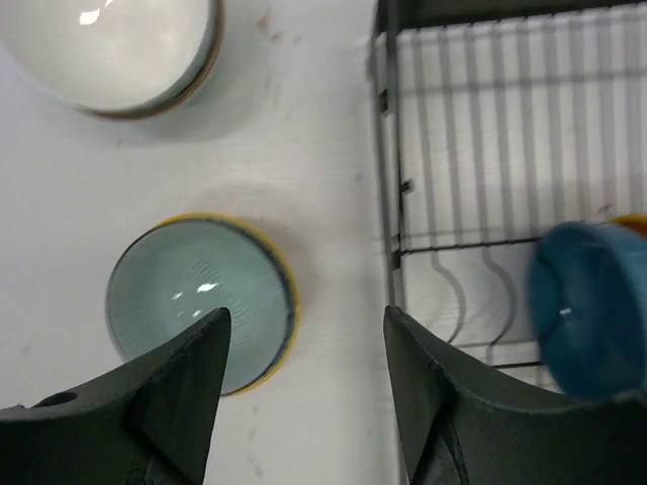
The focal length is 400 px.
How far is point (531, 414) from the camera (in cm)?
4.5
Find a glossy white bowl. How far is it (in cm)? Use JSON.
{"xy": [111, 51], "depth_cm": 28.6}
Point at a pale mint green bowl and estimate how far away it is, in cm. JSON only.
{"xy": [197, 303], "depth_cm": 30.0}
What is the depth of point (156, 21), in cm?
28.4
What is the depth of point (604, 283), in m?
0.25
